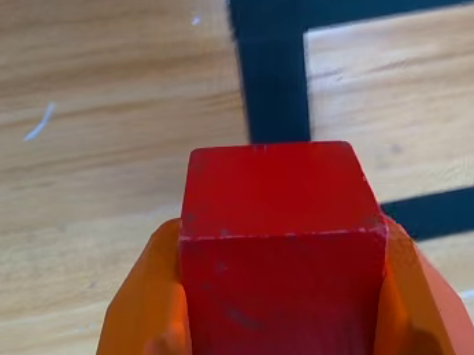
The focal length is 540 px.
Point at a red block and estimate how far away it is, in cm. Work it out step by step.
Location: (284, 235)
Opposite edges: (181, 264), (384, 253)
Size in pixels = √((384 − 181)² + (264 − 253)²) = 203 px
Real size ≈ 4.0 cm
Distance = focal length × real size / size in pixels = 540 × 4.0 / 203 = 10.6 cm
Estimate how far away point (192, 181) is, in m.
0.119
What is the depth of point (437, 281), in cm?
10.8
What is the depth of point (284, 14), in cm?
14.9
